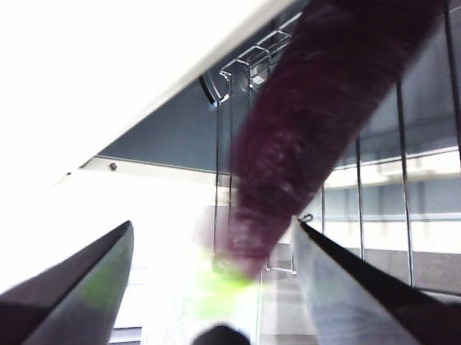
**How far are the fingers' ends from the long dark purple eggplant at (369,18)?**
3.6 inches.

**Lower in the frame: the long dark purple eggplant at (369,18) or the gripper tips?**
The gripper tips.

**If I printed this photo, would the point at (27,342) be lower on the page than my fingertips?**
Yes.

